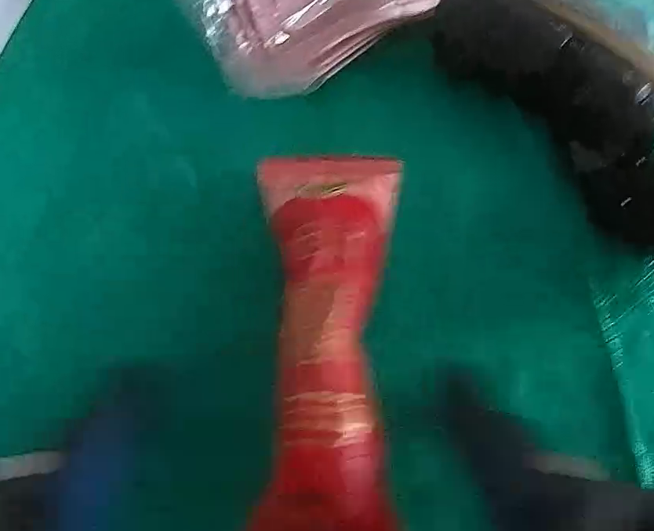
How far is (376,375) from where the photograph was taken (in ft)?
0.401

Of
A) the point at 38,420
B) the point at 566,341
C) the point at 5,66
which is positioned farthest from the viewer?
the point at 5,66

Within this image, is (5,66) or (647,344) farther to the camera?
(5,66)

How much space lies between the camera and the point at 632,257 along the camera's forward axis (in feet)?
0.492

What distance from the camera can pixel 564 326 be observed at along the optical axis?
0.441 feet

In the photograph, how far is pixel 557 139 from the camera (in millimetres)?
173

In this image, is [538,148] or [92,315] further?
[538,148]

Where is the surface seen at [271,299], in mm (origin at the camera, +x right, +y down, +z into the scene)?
(-15, 9, 129)

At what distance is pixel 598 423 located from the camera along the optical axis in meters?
0.120

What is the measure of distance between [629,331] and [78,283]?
17.0 cm

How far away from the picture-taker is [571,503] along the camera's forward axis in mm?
66

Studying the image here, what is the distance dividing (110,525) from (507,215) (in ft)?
0.482

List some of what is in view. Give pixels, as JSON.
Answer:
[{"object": "red pouch", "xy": [324, 394]}]

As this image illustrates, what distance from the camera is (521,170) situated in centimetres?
16.4

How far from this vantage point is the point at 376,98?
0.173m

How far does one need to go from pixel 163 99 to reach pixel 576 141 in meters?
0.152

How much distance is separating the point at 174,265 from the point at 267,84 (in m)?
0.074

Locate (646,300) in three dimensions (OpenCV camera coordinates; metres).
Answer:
(0.112, 0.014, 0.142)
